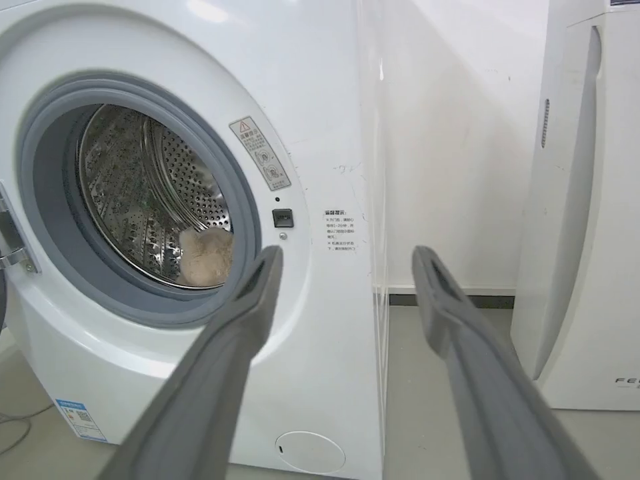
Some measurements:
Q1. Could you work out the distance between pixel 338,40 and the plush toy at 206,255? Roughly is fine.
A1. 45 centimetres

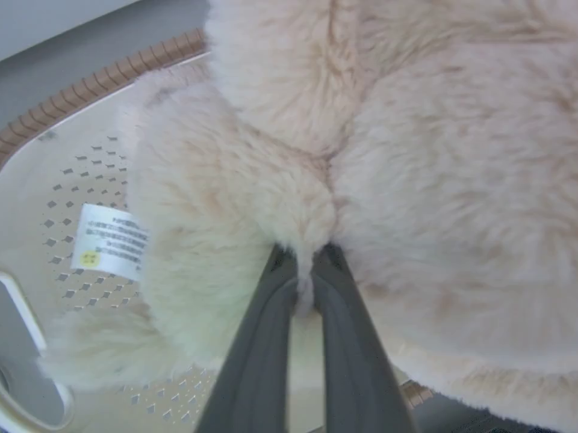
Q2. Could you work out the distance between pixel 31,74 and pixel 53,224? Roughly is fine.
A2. 22 centimetres

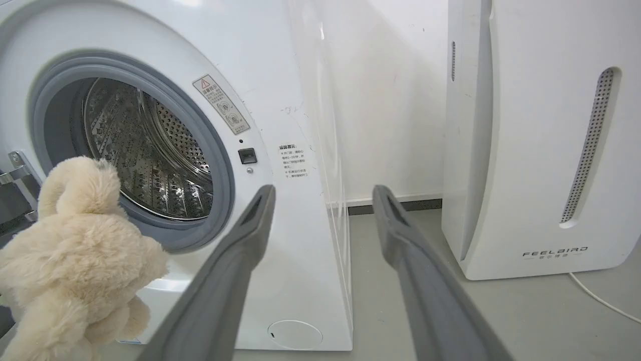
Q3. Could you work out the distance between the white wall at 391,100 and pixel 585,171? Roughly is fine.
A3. 49 centimetres

